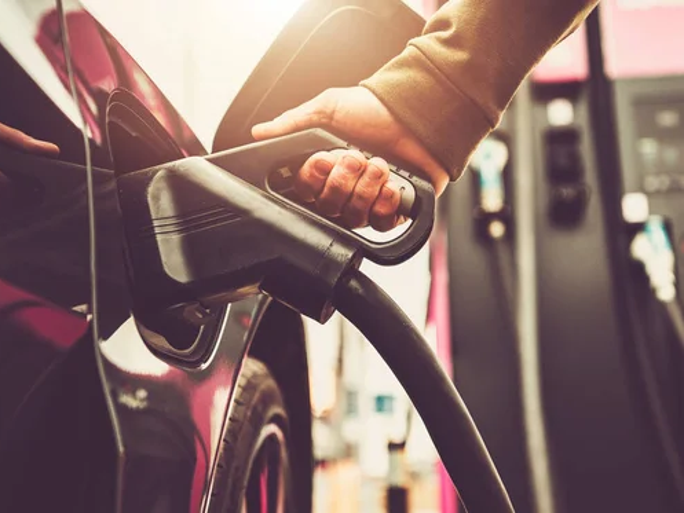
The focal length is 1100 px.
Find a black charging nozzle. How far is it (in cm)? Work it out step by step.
Position in the image: (248, 230)
Edge pixels: (127, 233), (432, 222)
Size in the image = √((432 - 127)² + (233 - 222)²) = 305 px
Real size ≈ 23.5 cm
Depth = focal length × real size / size in the image = 1100 × 23.5 / 305 = 84.8 cm
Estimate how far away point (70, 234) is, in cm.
71.9
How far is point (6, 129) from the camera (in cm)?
68.3
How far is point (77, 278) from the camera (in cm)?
71.9
